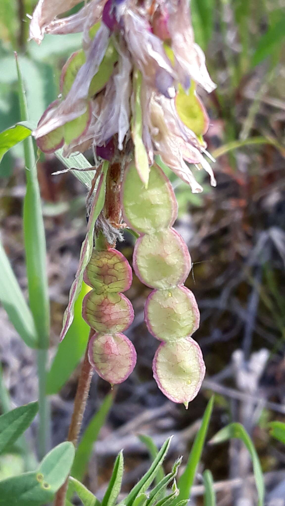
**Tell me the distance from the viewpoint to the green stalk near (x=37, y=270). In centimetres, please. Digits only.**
11.3

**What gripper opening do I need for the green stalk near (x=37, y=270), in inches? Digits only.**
0.1

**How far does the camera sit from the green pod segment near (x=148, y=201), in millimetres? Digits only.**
74

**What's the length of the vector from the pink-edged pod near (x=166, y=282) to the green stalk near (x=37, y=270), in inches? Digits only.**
1.6

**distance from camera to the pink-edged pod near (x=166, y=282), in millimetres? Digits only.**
77

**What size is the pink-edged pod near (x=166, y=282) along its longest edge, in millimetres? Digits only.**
26

